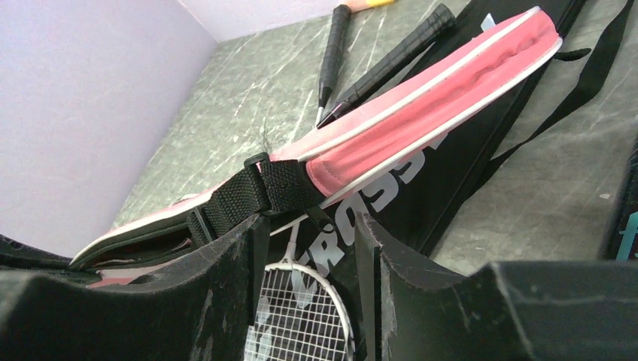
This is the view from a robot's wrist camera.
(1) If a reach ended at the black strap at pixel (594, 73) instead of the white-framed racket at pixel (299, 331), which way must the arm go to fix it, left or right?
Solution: Left.
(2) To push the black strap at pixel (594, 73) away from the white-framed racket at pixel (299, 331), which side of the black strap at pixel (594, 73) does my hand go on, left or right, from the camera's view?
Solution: Left.
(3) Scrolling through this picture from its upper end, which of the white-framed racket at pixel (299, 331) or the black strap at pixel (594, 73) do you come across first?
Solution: The black strap.
